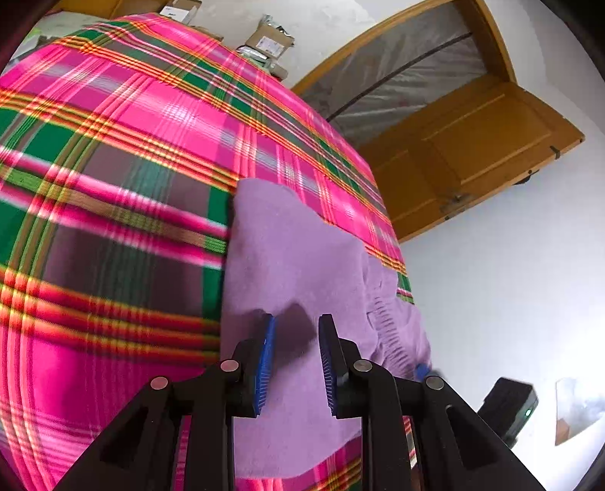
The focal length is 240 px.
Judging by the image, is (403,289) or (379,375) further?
(403,289)

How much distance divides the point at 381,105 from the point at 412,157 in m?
0.54

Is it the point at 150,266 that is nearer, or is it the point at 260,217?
the point at 150,266

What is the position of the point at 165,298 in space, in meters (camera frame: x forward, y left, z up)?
(0.122, 0.082, -0.031)

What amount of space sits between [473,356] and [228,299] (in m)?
1.29

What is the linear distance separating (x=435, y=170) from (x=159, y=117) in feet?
4.67

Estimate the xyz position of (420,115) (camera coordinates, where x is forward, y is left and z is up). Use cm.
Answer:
(149.2, -93.2, 104.8)

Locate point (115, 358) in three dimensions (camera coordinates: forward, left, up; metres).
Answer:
(0.083, 0.098, -0.057)

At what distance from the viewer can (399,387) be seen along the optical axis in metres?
0.07

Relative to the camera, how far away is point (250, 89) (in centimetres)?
34.3

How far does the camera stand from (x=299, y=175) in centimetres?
31.4

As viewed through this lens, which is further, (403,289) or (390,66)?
(390,66)

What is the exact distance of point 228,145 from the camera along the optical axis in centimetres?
23.1

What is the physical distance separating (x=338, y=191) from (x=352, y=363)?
34.6 centimetres

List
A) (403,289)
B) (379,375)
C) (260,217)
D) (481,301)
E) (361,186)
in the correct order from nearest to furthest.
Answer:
(379,375) → (260,217) → (403,289) → (361,186) → (481,301)

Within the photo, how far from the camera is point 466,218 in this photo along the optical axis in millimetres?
1182

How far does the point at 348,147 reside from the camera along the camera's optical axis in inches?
24.47

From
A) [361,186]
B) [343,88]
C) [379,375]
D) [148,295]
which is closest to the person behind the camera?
[379,375]

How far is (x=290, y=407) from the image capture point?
11.7cm

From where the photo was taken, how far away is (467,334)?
0.95 meters

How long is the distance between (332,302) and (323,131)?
468mm

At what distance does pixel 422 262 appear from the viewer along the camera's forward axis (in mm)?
1331

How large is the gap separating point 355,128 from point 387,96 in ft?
1.28
